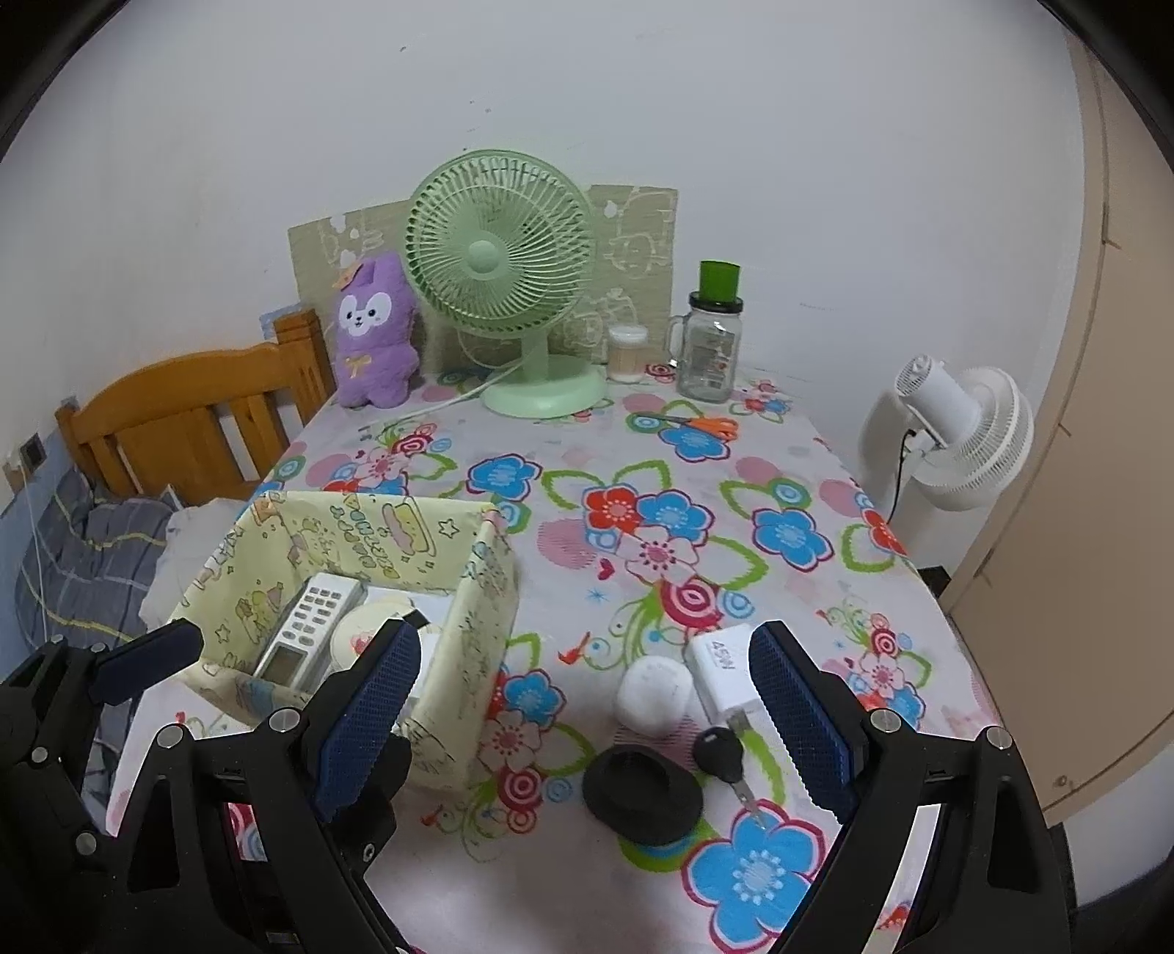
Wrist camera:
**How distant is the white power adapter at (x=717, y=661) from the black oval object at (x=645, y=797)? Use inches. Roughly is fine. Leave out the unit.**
4

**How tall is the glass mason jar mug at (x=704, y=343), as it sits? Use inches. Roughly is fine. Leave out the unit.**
7

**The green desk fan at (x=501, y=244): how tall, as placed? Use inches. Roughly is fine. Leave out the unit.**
12

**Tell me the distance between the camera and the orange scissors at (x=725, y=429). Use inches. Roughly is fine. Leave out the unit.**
21

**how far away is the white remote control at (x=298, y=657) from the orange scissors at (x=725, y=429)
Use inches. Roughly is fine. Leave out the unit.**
20

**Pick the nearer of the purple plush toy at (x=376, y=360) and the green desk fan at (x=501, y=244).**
green desk fan

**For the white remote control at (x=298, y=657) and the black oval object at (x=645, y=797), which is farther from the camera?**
white remote control

